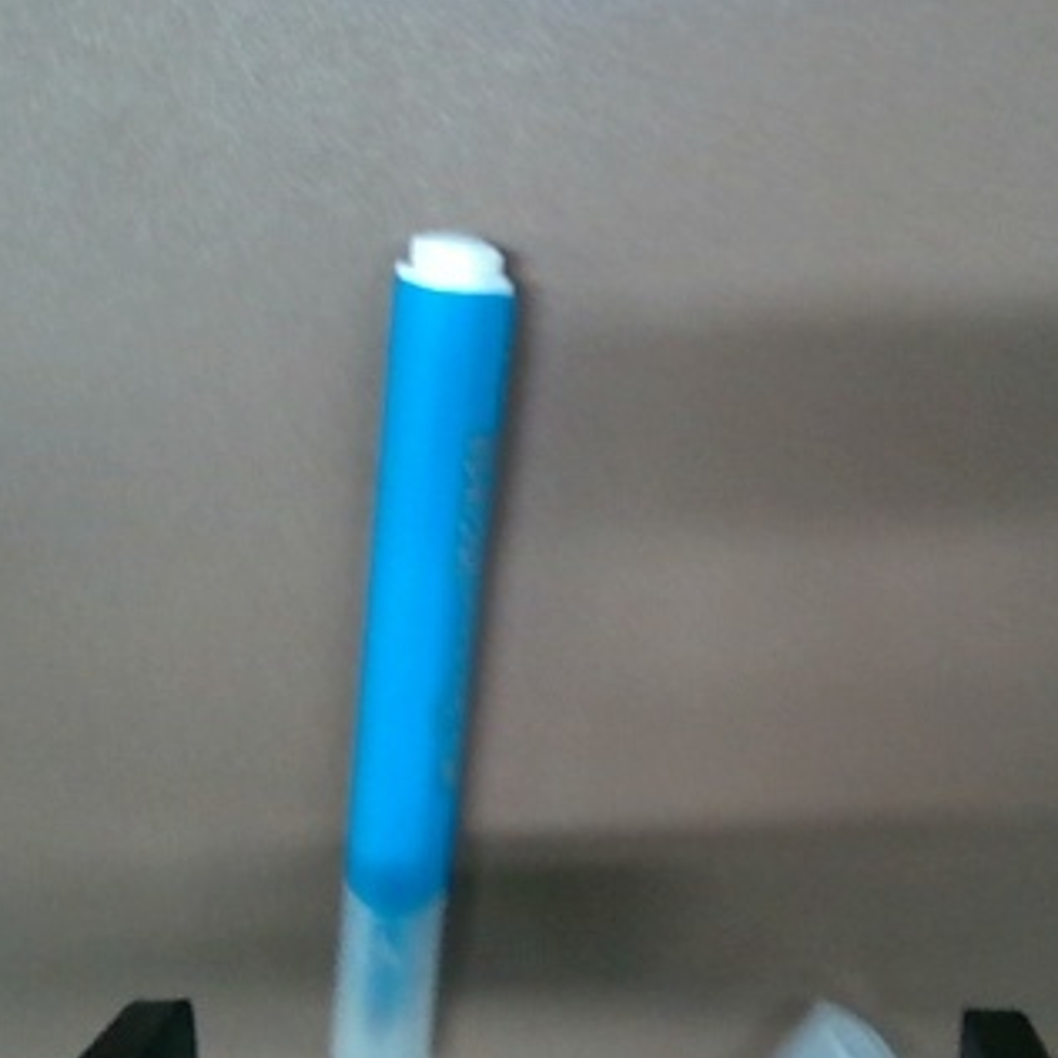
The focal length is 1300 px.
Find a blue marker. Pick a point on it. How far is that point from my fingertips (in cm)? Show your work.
Where the fingertips would meet: at (592, 1039), depth ≈ 16.4 cm
Blue marker: at (450, 343), depth ≈ 17.1 cm
Ahead = object depth - fingertip depth = 17.1 - 16.4 = 0.7 cm
Right of the fingertips ≈ -1.9 cm
Down from the fingertips ≈ -8.9 cm
Distance = sqrt(ahead^2 + right^2 + down^2) = sqrt(0.7^2 + (-1.9)^2 + (-8.9)^2) = 9.1 cm
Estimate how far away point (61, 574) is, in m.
0.19
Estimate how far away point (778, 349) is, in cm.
18.0
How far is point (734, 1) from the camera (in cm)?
16.8
